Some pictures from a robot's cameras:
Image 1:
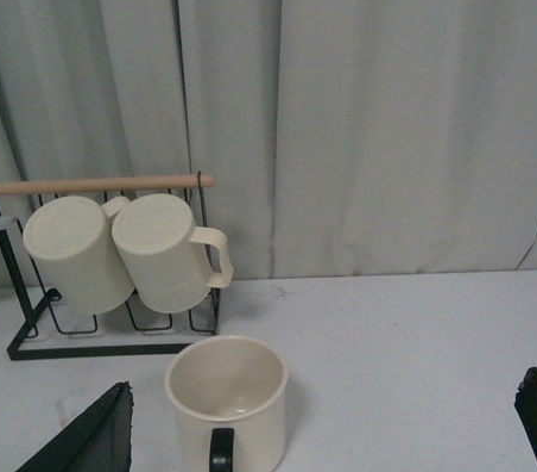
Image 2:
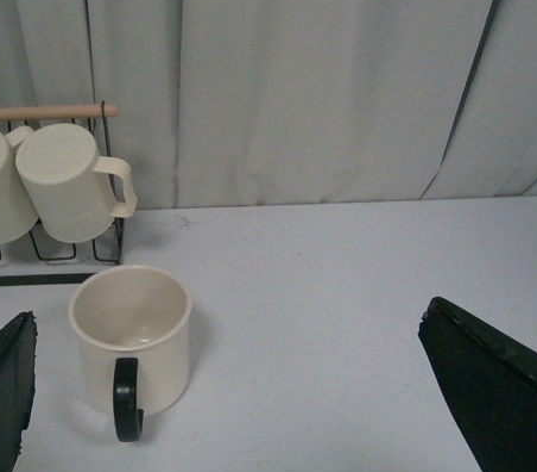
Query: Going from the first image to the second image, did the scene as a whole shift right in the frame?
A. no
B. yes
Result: A.
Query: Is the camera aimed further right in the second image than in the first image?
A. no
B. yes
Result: B.
